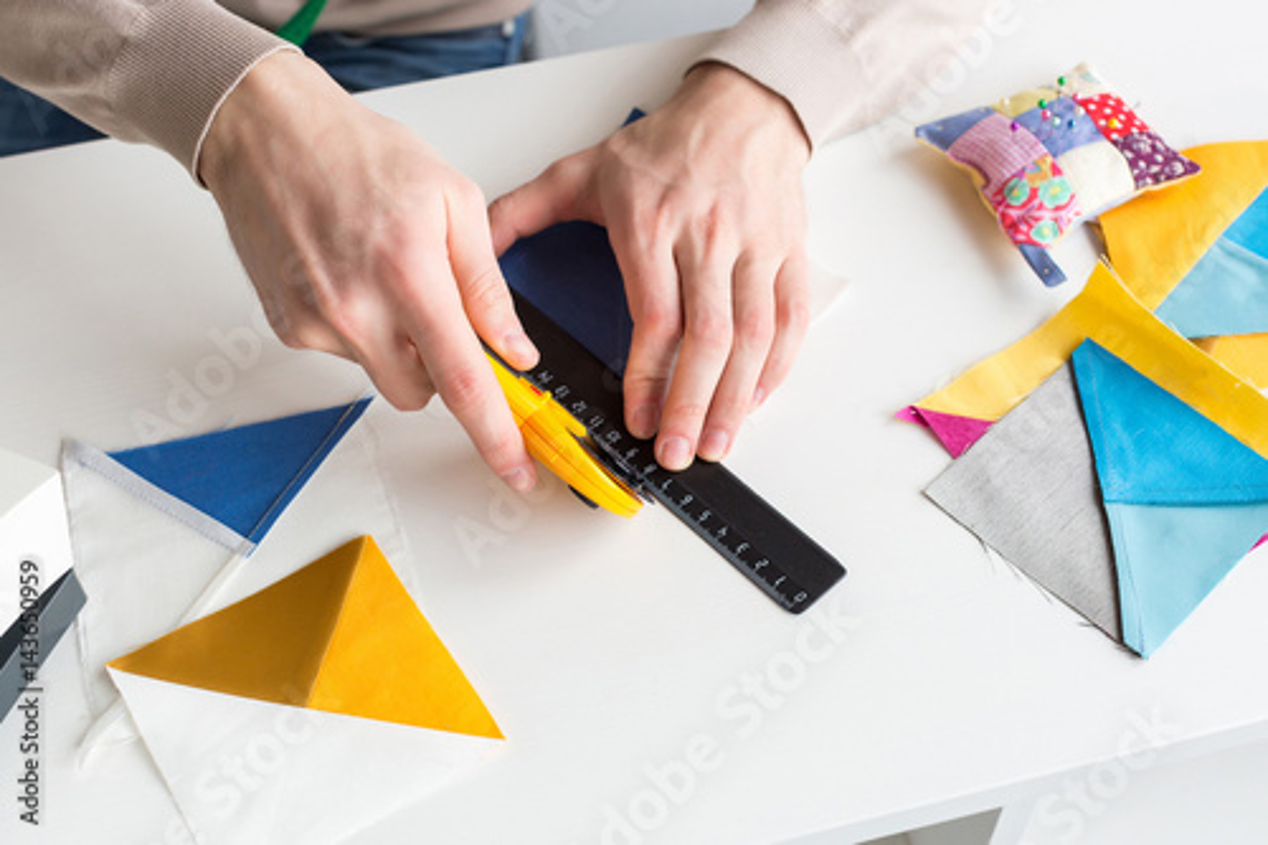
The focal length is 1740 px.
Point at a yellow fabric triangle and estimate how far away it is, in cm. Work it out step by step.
Location: (325, 648)
Endpoints: (112, 663), (457, 668)
Span in pixels = √((457 − 112)² + (668 − 663)²) = 345 px
Actual span ≈ 13.0 cm
Depth = focal length × actual span ÷ span in pixels = 1740 × 13.0 ÷ 345 = 65.6 cm
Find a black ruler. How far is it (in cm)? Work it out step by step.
Location: (685, 488)
Endpoints: (513, 295), (817, 597)
Span in pixels = √((817 − 513)² + (597 − 295)²) = 429 px
Actual span ≈ 17.0 cm
Depth = focal length × actual span ÷ span in pixels = 1740 × 17.0 ÷ 429 = 69.0 cm
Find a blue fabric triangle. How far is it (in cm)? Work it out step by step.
Location: (576, 285)
Endpoints: (551, 227), (617, 374)
Span in pixels = √((617 − 551)² + (374 − 227)²) = 161 px
Actual span ≈ 7.0 cm
Depth = focal length × actual span ÷ span in pixels = 1740 × 7.0 ÷ 161 = 75.7 cm
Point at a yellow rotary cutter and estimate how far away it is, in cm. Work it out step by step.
Location: (561, 445)
Endpoints: (490, 356), (627, 516)
Span in pixels = √((627 − 490)² + (516 − 356)²) = 211 px
Actual span ≈ 8.2 cm
Depth = focal length × actual span ÷ span in pixels = 1740 × 8.2 ÷ 211 = 67.6 cm
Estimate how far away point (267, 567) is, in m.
0.679
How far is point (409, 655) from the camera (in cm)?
65.2
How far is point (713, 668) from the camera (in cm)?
64.8
